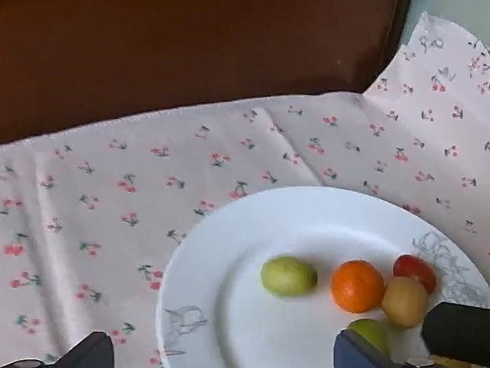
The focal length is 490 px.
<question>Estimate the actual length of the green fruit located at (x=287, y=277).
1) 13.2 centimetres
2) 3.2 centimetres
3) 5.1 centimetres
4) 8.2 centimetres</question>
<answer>2</answer>
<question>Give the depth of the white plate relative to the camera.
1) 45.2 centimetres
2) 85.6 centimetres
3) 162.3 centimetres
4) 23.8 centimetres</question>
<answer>4</answer>
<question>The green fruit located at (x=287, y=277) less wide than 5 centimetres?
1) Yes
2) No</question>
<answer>1</answer>
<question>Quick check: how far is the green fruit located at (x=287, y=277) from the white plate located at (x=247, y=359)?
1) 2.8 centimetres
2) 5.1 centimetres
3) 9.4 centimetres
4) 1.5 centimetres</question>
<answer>2</answer>
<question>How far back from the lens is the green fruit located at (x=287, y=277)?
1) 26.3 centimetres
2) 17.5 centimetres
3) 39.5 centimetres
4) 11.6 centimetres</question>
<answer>1</answer>
